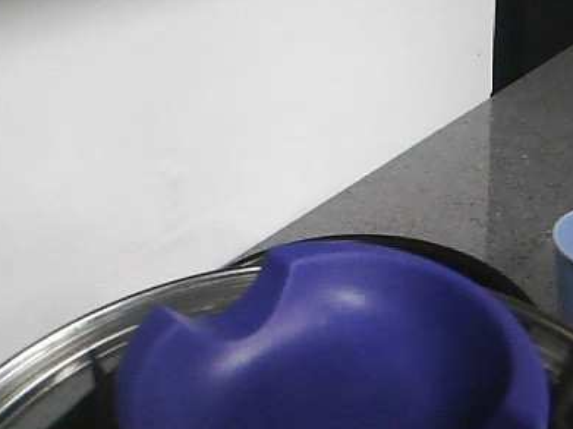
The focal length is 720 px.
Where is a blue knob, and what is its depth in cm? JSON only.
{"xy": [331, 404], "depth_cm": 9.6}
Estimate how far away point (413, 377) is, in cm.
9.9
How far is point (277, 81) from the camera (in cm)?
61.6
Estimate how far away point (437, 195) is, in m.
0.712
